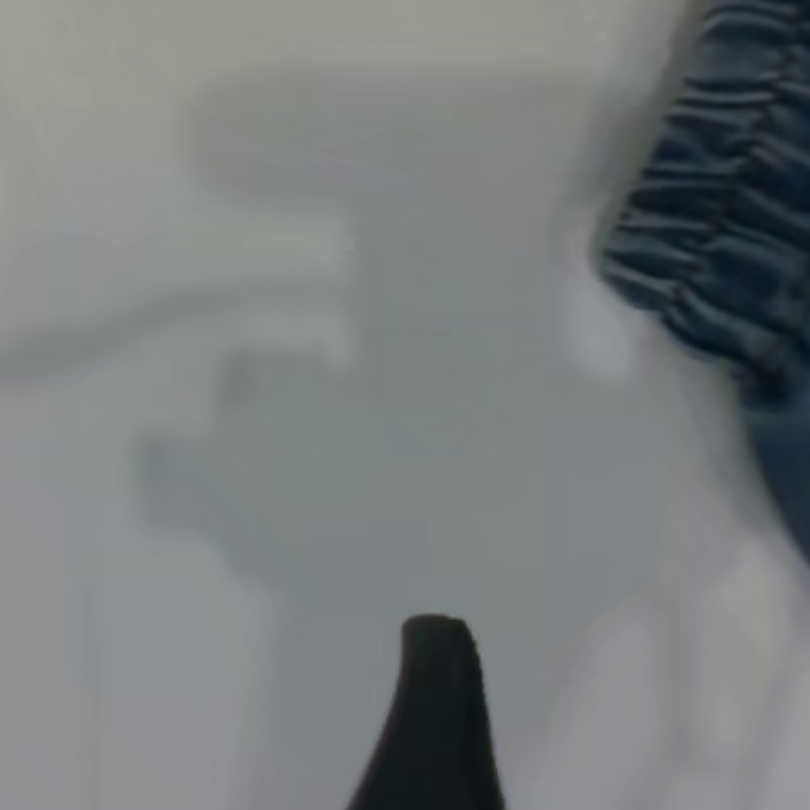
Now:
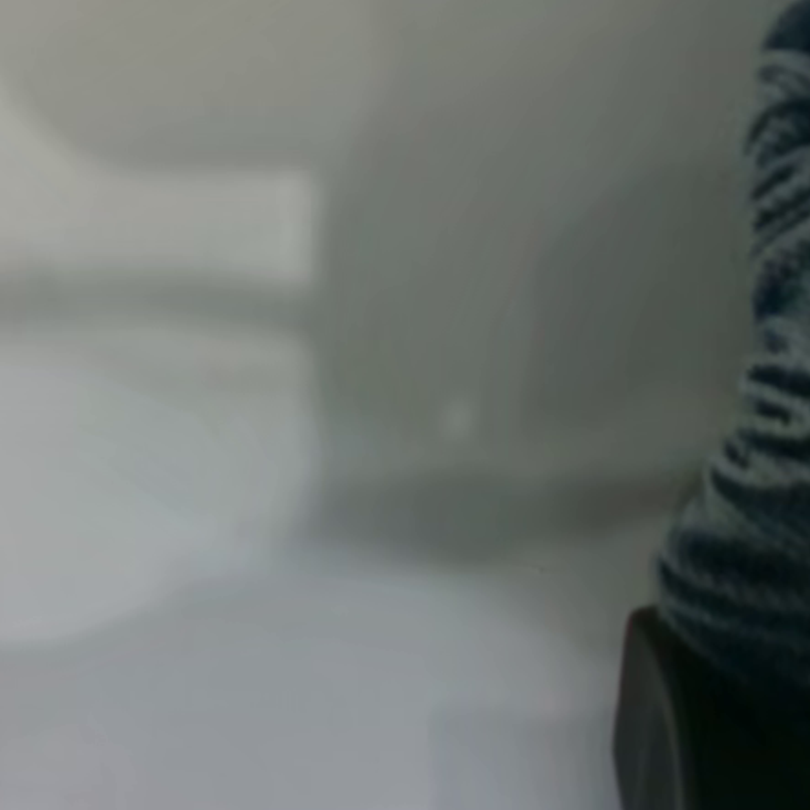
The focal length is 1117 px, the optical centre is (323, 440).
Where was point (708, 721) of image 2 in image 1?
on the gripper
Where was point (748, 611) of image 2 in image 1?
moved
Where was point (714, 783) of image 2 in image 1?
on the gripper
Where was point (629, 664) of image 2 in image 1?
on the gripper
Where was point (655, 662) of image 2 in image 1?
on the gripper
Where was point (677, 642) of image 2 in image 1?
on the gripper
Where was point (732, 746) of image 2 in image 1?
on the gripper
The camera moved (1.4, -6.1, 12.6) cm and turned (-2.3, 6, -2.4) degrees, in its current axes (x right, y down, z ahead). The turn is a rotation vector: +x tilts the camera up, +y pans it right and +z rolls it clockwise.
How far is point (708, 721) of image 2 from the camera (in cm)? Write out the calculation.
Same point in image 1: it moves with the camera, so can't triangulate
Depth by eye ≈ 10.2 cm
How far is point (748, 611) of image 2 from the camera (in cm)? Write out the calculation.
Same point in image 1: it moved, so can't triangulate
Depth by eye ≈ 11.0 cm
